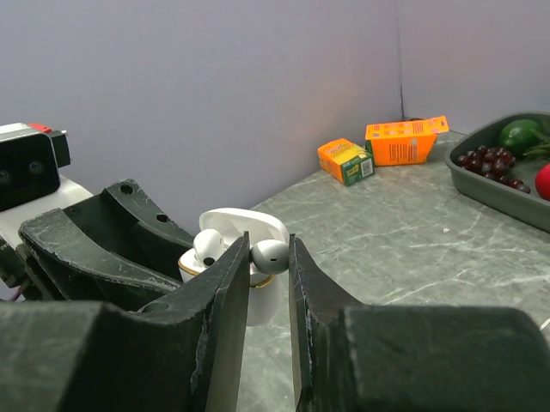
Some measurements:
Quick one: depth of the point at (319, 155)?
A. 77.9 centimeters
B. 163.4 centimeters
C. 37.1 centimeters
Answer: A
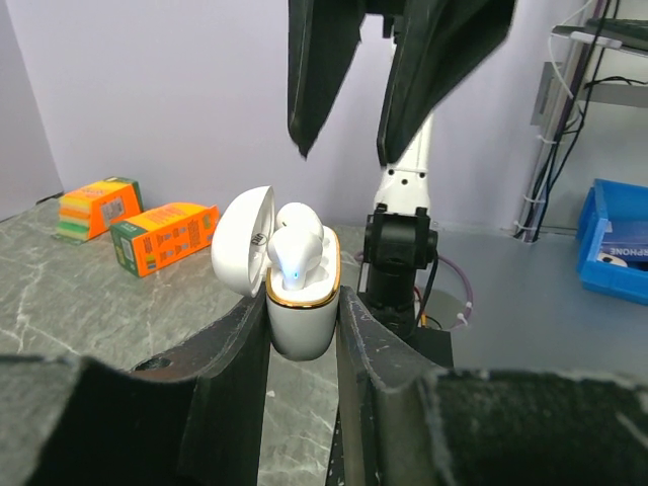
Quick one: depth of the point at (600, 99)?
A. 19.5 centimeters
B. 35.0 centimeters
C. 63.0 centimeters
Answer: C
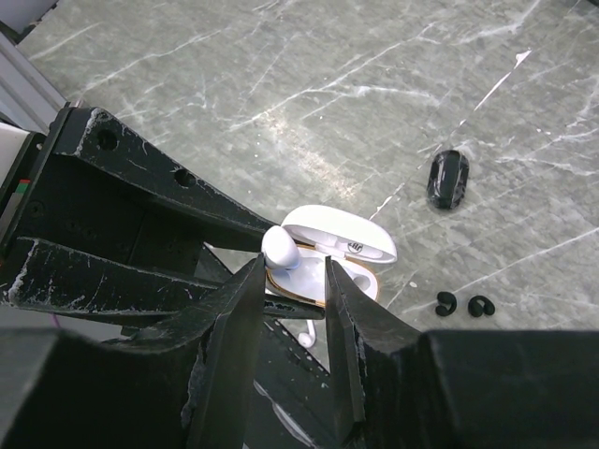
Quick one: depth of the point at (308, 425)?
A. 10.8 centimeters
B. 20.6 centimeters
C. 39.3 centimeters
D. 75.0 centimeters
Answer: C
